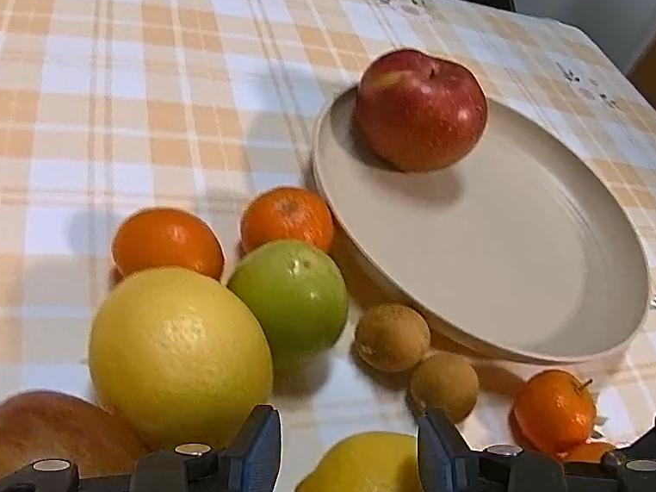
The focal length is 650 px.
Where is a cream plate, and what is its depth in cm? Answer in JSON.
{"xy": [514, 248], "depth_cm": 33.3}
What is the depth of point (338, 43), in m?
0.415
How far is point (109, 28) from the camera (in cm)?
33.6
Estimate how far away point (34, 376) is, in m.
0.199
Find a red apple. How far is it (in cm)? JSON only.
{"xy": [423, 108], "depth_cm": 29.6}
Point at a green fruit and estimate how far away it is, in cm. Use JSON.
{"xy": [289, 283], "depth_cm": 21.3}
